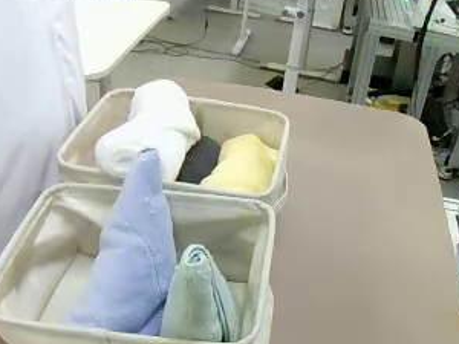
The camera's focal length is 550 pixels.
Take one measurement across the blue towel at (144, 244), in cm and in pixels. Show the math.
Real size ≈ 8.0 cm
Endpoints: (101, 234), (174, 251)
Size in pixels = √((174 − 101)² + (251 − 234)²) = 75 px
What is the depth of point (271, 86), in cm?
327.0
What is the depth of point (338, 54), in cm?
380.8
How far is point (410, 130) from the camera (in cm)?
111.8
